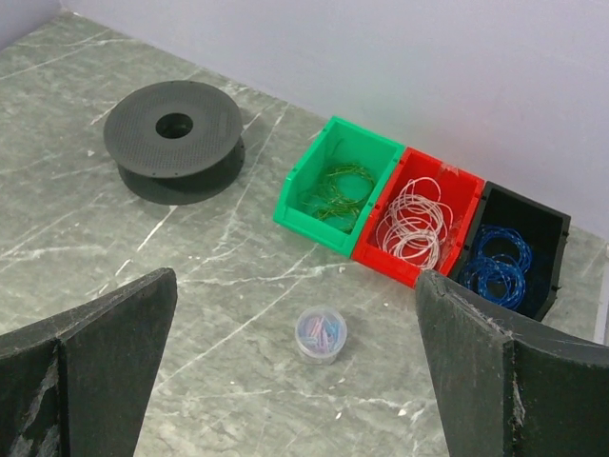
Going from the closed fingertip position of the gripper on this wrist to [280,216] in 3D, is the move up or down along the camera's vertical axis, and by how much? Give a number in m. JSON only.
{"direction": "up", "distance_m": 0.034}

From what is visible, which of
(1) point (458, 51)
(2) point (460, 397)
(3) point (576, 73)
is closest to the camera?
(2) point (460, 397)

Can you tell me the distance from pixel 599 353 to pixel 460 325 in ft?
0.131

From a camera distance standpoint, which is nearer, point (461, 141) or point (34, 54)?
point (461, 141)

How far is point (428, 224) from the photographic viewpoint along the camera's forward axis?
61.3cm

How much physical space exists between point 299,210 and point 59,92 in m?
0.491

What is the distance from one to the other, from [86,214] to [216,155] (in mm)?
210

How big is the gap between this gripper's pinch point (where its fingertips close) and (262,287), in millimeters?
413

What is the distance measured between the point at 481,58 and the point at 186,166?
419 millimetres

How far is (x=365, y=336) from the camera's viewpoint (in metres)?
0.526

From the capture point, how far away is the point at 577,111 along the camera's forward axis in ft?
1.706

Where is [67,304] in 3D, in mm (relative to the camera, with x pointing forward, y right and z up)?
(529, -303, -97)

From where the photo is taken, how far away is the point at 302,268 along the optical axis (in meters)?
0.573

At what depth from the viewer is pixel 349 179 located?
0.656m

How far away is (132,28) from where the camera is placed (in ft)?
2.688

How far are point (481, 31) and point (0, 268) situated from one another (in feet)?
2.274

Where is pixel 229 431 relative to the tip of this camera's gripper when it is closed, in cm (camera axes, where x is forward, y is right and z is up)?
(30.9, -7.9, -20.8)

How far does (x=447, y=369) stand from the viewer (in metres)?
0.114

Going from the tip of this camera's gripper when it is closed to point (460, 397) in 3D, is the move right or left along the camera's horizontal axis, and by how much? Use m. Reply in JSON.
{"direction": "right", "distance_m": 0.043}

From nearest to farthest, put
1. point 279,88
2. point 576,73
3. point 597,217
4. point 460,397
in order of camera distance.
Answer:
point 460,397 < point 576,73 < point 597,217 < point 279,88

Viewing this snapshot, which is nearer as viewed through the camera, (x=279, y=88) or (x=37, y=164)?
(x=37, y=164)

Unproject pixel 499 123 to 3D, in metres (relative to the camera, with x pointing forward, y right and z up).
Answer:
(0.586, 0.280, 0.151)

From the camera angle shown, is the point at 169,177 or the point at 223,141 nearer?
the point at 169,177

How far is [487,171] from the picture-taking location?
0.653 m

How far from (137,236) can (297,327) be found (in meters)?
0.271

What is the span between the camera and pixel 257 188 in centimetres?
64.2

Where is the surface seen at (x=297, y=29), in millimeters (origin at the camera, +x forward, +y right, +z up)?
(640, -11, 309)
